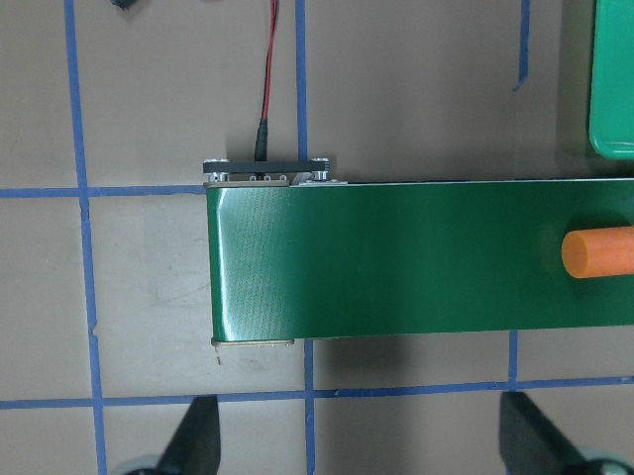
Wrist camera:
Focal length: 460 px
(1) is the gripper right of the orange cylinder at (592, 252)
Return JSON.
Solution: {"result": false}
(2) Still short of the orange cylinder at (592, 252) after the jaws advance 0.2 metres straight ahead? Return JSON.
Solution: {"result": true}
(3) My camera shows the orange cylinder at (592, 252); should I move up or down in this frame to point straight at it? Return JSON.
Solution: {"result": "up"}
